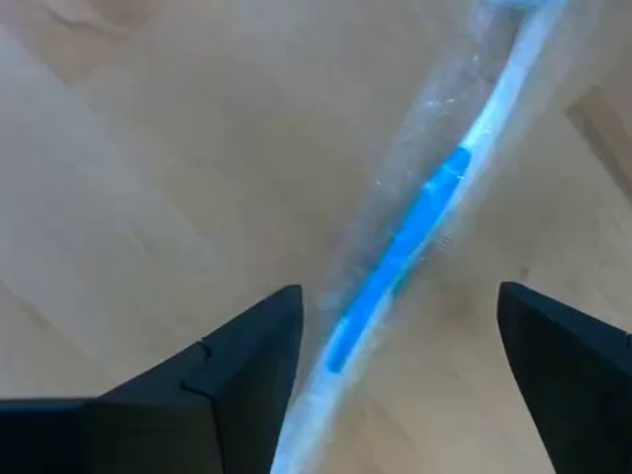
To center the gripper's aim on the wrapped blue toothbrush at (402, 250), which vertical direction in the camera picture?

up

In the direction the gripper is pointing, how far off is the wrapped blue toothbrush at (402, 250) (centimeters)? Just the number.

0.6

